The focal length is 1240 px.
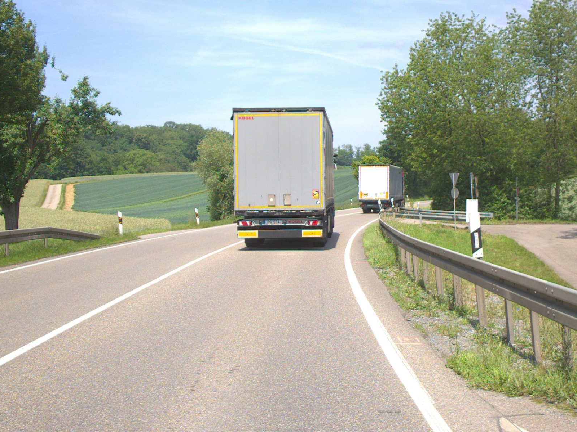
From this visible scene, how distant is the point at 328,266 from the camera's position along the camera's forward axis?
26367 millimetres

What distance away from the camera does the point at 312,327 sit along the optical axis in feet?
47.1

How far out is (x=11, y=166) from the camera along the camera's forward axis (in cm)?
6428

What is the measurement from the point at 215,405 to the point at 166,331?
208 inches

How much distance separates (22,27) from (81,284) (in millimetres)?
14433

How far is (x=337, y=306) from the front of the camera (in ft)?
56.4

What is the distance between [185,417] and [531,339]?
633cm

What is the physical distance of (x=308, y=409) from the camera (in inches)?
347

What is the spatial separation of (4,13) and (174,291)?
14567mm

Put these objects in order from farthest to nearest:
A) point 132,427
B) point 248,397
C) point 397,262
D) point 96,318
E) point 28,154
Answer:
point 28,154
point 397,262
point 96,318
point 248,397
point 132,427

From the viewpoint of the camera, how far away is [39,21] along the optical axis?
35425mm

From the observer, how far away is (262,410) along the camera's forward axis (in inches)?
346

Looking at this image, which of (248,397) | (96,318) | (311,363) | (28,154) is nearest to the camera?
(248,397)

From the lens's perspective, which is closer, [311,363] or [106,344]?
[311,363]

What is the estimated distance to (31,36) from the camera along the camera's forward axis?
113ft

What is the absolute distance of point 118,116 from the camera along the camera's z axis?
63176 mm

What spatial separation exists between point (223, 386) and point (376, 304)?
25.8ft

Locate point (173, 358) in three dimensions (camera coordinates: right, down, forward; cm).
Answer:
(-110, 135, 1175)

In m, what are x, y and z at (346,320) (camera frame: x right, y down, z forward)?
(0.71, 1.28, 15.20)

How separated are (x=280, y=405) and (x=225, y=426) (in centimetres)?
101

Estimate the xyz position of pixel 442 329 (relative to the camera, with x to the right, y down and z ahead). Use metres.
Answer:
(1.77, 1.30, 14.18)

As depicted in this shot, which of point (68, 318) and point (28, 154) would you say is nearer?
point (68, 318)

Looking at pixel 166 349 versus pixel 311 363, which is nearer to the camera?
pixel 311 363
